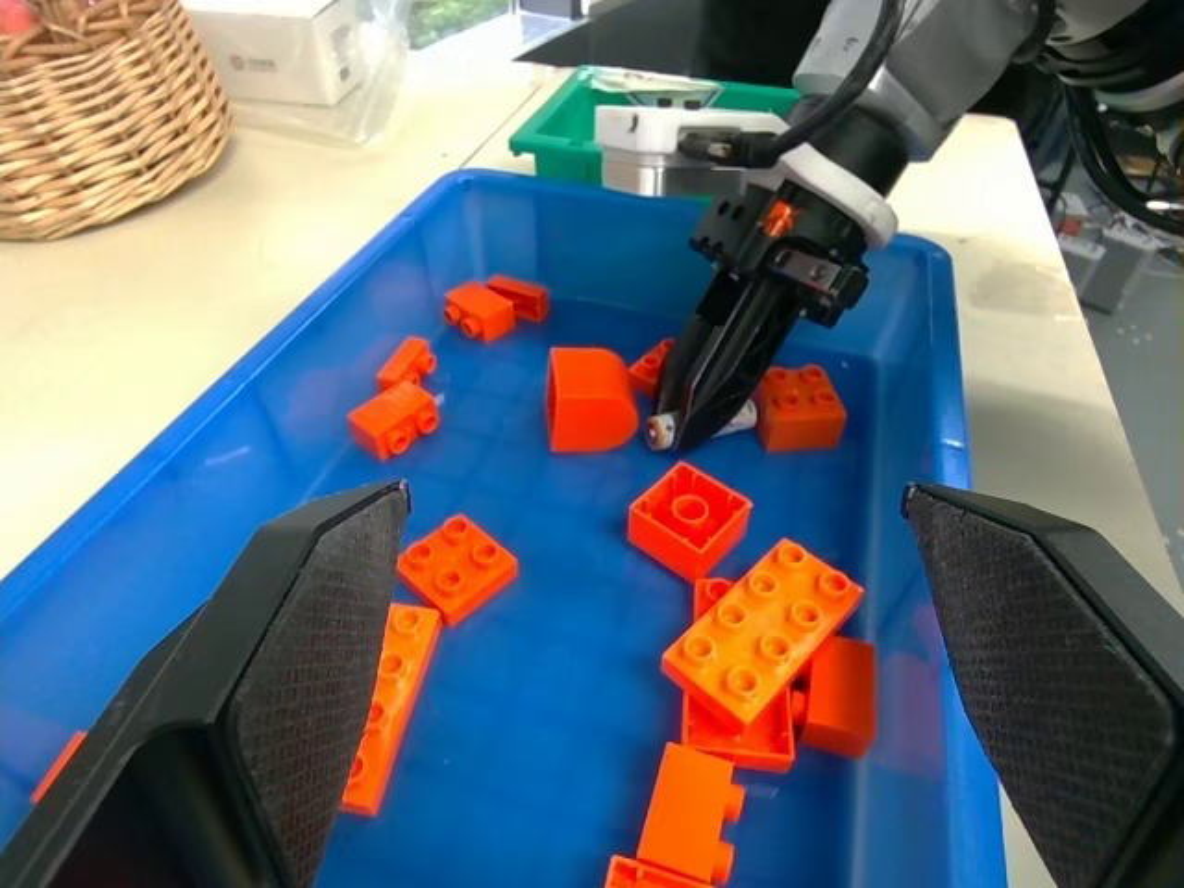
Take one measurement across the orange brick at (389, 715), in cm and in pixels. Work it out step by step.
True size ≈ 6.0 cm
Opposite edges: (365, 814), (417, 607)
Apparent size = √((417 - 365)² + (814 - 607)²) = 213 px
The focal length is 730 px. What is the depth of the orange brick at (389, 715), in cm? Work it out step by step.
Distance = focal length × true size / apparent size = 730 × 6.0 / 213 = 20.6 cm
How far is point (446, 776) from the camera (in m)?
0.202
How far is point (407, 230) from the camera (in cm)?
30.9
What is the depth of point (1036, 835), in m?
0.072
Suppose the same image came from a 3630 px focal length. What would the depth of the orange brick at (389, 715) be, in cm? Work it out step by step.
Distance = focal length × true size / apparent size = 3630 × 6.0 / 213 = 102.3 cm
